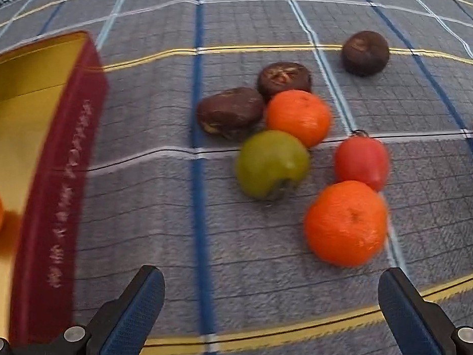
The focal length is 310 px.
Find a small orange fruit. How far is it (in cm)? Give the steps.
Position in the image: (345, 222)
Edges: (322, 259), (373, 190)
Size in the image = sqrt((373 - 322)^2 + (259 - 190)^2) = 86 px
True size: about 4.0 cm
Distance from the camera = focal length * true size / size in the image = 310 * 4.0 / 86 = 14.4 cm
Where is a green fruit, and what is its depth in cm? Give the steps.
Position in the image: (273, 163)
Edges: (243, 191), (296, 138)
Size in the image = sqrt((296 - 243)^2 + (191 - 138)^2) = 75 px
True size: about 3.7 cm
Distance from the camera = focal length * true size / size in the image = 310 * 3.7 / 75 = 15.3 cm
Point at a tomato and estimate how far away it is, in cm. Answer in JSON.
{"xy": [360, 158], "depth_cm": 15.8}
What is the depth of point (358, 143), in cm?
16.1
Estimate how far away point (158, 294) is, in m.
0.102
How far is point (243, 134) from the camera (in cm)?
18.7
